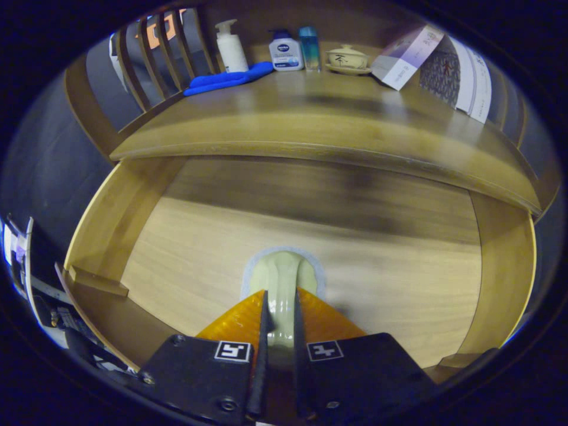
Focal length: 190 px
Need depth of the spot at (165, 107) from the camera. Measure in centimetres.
Around 23.7 centimetres.
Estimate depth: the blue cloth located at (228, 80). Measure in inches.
The depth is 9.3 inches.
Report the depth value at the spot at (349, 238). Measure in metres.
The depth is 0.200 metres.
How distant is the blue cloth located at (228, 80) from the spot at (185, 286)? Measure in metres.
My estimate is 0.352 metres.
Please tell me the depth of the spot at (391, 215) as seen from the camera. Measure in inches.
I'd say 8.2 inches.
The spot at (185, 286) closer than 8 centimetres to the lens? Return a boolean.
False
